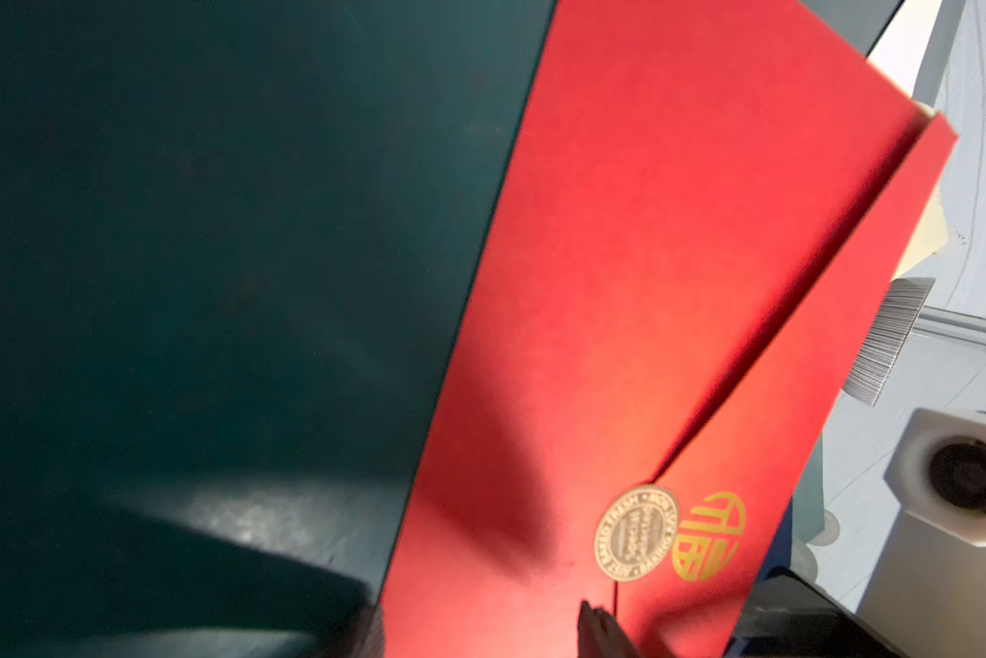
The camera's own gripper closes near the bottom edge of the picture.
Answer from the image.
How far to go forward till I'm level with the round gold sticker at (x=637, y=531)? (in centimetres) 1.8 cm.
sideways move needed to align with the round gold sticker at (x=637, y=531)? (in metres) 0.037 m to the right.
